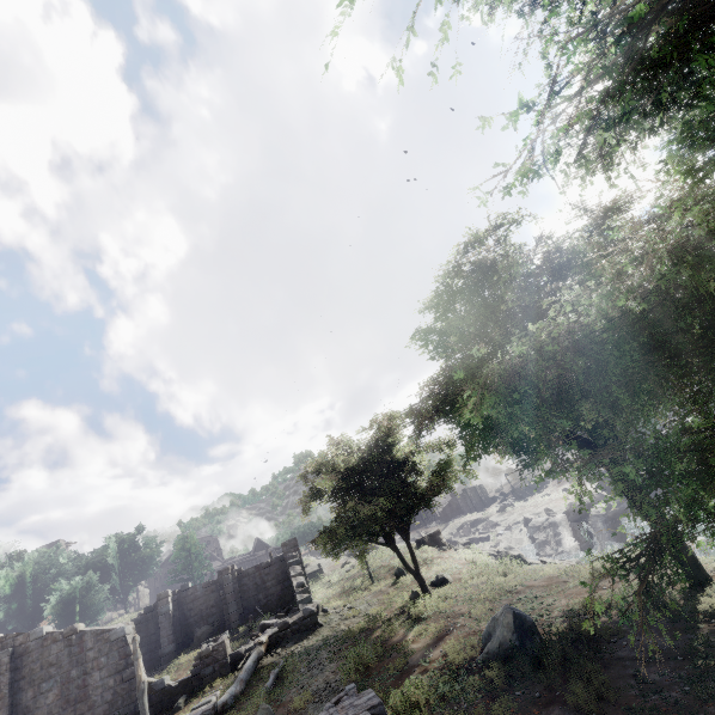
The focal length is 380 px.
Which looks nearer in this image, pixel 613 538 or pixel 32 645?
pixel 32 645

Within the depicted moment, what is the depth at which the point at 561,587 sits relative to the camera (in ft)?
46.3

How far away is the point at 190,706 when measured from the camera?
15.6 metres

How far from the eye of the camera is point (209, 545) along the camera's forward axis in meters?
77.4

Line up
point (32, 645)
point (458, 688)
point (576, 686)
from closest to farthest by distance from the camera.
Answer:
point (576, 686), point (458, 688), point (32, 645)

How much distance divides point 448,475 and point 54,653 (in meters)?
21.1

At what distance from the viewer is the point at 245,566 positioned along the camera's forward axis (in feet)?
214

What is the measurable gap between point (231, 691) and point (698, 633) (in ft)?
54.3

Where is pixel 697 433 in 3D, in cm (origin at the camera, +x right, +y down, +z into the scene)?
(287, 66, 324)

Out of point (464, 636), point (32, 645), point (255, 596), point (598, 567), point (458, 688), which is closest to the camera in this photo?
point (458, 688)

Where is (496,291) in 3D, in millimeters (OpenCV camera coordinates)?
(4774, -2212, 13205)

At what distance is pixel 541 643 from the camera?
29.8ft

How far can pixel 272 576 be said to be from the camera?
2906 cm

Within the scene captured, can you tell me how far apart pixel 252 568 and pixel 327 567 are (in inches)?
861

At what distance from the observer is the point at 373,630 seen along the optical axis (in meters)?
16.9

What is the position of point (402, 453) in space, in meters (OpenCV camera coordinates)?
(2.30, 5.06, 19.67)

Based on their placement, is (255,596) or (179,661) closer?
(179,661)

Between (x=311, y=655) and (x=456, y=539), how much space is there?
61435 mm

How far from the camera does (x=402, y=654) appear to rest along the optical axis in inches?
533

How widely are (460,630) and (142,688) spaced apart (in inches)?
547

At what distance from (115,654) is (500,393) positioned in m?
24.8

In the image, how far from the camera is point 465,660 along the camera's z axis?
35.7 ft

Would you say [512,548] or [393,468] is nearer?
[393,468]
